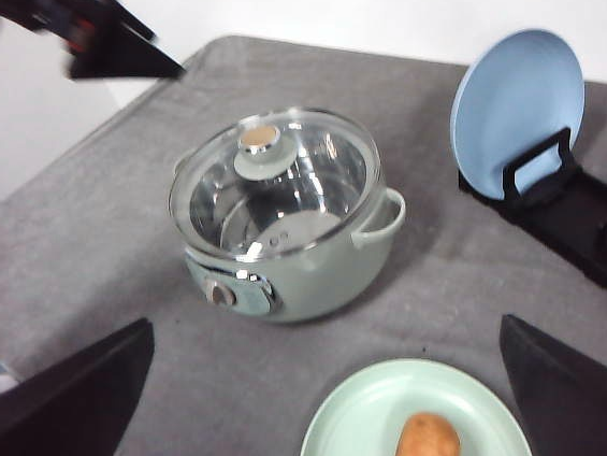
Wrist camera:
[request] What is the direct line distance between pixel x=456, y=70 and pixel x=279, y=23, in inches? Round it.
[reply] ~16 in
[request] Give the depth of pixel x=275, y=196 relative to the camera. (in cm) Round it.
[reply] It's roughly 66 cm from the lens.
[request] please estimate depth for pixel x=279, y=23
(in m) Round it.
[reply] About 1.02 m from the camera.
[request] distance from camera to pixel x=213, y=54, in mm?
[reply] 1078 mm or so.
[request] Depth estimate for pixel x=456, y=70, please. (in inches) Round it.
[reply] Pixel x=456, y=70 sits about 33 in away.
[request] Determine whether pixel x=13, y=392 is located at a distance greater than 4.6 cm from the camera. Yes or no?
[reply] Yes
